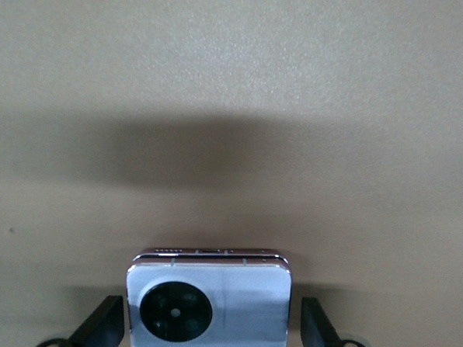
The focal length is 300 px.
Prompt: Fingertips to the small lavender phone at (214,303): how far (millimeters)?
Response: Close to 32 mm.

